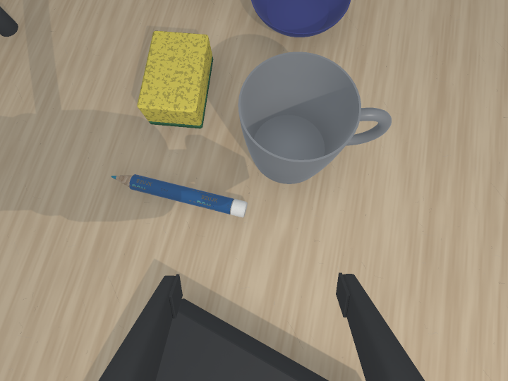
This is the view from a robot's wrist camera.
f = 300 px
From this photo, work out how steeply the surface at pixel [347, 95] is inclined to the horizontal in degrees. 88
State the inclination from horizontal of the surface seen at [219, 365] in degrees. 0
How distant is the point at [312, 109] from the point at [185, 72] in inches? 4.9
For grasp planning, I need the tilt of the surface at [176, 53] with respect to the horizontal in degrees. 0
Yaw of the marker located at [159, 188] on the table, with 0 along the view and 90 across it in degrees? 72
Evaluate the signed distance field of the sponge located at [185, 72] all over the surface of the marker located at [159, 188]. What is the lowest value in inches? 2.2
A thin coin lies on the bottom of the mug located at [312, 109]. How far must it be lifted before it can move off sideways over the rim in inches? 3.2
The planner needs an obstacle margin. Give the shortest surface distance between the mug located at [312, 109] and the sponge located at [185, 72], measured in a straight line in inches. 1.9
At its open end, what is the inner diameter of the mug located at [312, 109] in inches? 3.4
